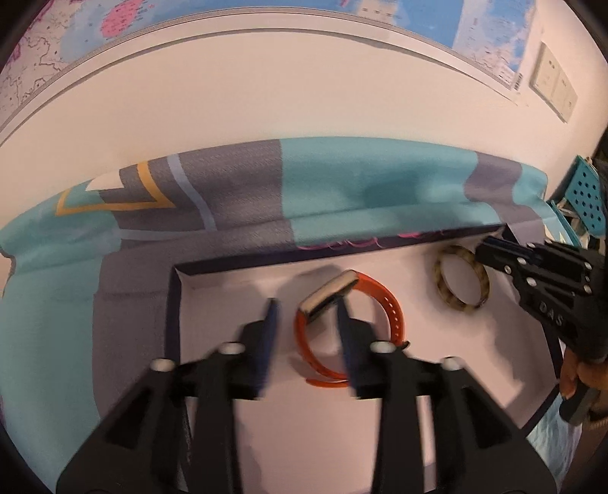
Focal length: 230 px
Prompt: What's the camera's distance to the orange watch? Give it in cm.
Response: 13.1 cm.

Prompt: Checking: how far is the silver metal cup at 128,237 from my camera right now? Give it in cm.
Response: Not found.

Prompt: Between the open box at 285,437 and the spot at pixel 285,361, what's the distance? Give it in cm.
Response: 4.8 cm.

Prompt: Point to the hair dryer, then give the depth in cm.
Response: No hair dryer in this image.

